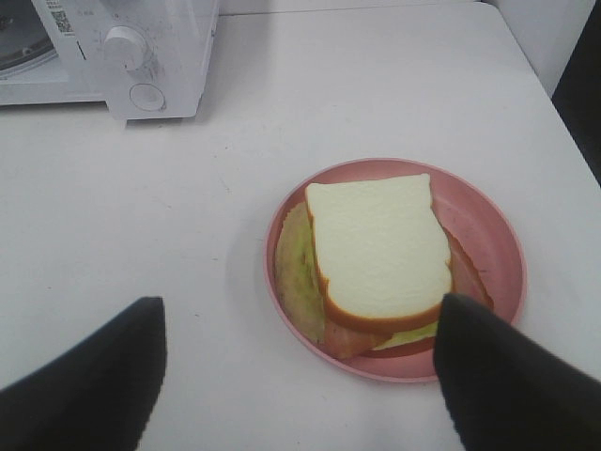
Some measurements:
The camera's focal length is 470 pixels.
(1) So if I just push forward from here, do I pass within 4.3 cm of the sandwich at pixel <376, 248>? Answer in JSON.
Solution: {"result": false}
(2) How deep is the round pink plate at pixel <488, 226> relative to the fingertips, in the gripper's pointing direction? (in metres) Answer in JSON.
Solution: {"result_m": 0.273}
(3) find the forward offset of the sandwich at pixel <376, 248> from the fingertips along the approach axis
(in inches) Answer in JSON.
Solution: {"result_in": 8.7}
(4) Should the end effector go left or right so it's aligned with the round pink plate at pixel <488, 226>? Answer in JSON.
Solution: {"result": "right"}
